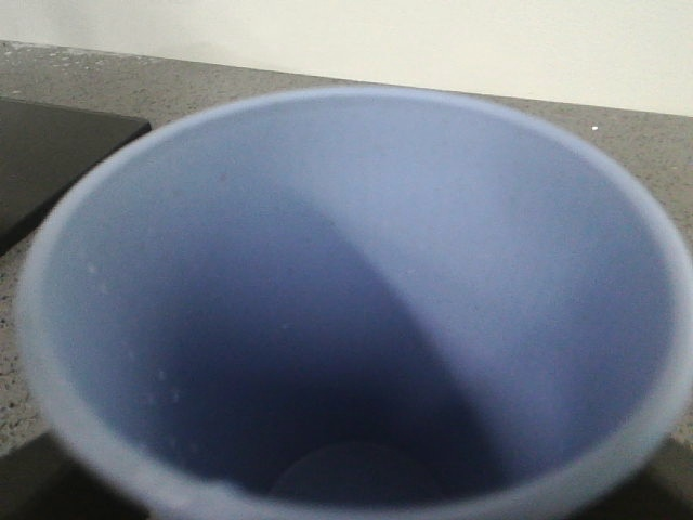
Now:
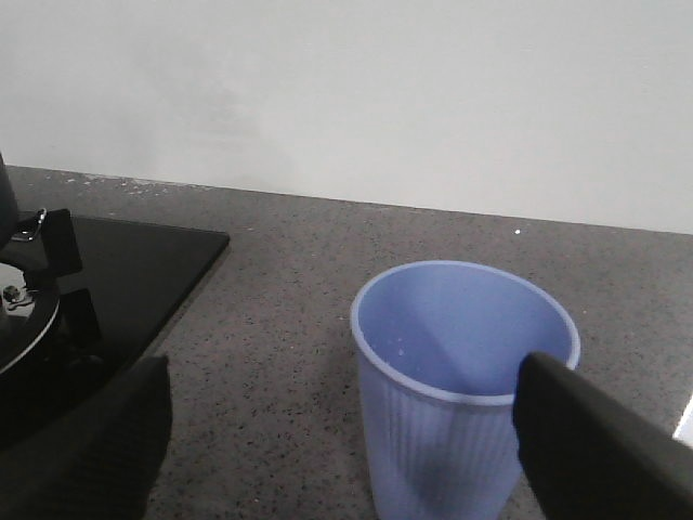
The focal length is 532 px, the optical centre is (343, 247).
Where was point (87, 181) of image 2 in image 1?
[9, 51]
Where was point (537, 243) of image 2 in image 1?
[625, 145]
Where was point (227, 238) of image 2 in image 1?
[146, 127]
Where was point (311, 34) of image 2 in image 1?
out of view
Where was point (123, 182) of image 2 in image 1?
[53, 52]
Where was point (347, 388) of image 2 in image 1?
hidden
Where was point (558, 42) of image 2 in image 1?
out of view
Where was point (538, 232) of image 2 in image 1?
[629, 129]
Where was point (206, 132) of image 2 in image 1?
out of view
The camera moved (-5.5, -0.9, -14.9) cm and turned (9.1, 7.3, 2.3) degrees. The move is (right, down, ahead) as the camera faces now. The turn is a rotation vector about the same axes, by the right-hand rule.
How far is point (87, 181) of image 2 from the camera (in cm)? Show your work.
Same point in image 1: (9, 51)
Lens distortion: small
With the camera's turn undone = (9, 51) rotated by (-9.1, -7.3, -2.3) degrees = (-83, 144)
Disparity in x = -83 - 87 = -170 px
Pixels from centre = -83 - 343 = -426 px
Depth = (focal length * move right - pixels from centre * move ahead) / disparity = (532 * (-5.5) - (-426) * (-14.9)) / (-170) = (-2926 - 6347.4) / (-170) = -9273.4 / (-170) = 54.5 cm
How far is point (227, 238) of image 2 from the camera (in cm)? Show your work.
Same point in image 1: (146, 127)
Lens distortion: small
With the camera's turn undone = (146, 127) rotated by (-9.1, -7.3, -2.3) degrees = (67, 219)
Disparity in x = 67 - 227 = -160 px
Pixels from centre = 67 - 343 = -276 px
Depth = (focal length * move right - pixels from centre * move ahead) / disparity = (532 * (-5.5) - (-276) * (-14.9)) / (-160) = (-2926 - 4112.4) / (-160) = -7038.4 / (-160) = 44.0 cm
